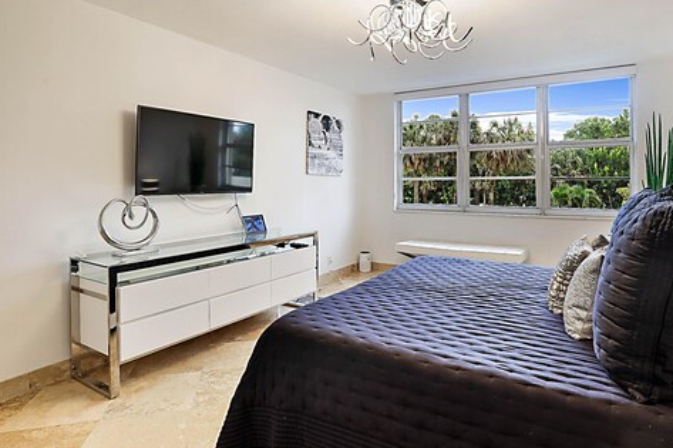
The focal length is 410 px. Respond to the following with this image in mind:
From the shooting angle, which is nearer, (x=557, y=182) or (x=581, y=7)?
(x=581, y=7)

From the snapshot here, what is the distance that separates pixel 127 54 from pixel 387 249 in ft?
12.3

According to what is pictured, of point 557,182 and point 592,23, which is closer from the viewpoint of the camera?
point 592,23

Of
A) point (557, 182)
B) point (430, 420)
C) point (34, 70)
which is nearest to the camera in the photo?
point (430, 420)

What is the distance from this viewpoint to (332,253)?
5.28 meters

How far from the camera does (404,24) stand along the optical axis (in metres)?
2.45

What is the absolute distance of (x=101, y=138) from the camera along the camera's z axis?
298 cm

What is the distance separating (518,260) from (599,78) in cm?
214

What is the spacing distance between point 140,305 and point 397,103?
13.3 ft

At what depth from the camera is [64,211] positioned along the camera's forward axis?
112 inches

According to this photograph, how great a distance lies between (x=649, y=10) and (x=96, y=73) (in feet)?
12.7

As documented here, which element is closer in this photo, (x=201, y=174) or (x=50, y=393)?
(x=50, y=393)

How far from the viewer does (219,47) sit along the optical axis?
12.0 ft

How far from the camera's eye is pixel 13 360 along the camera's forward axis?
8.77ft

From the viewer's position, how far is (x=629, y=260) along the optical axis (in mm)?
1157

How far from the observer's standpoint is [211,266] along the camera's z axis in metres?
3.10

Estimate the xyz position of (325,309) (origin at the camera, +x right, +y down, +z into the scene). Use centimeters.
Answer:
(-4, 40, 198)

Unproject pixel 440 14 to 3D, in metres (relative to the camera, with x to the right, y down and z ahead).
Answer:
(0.71, -1.44, 2.66)

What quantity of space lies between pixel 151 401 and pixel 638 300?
8.18ft

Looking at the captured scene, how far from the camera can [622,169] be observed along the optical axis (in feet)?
13.5

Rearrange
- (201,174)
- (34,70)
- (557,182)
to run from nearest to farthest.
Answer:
(34,70)
(201,174)
(557,182)

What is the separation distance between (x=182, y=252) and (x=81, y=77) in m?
1.33

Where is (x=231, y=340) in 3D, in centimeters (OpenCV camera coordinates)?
(-81, 90, 340)
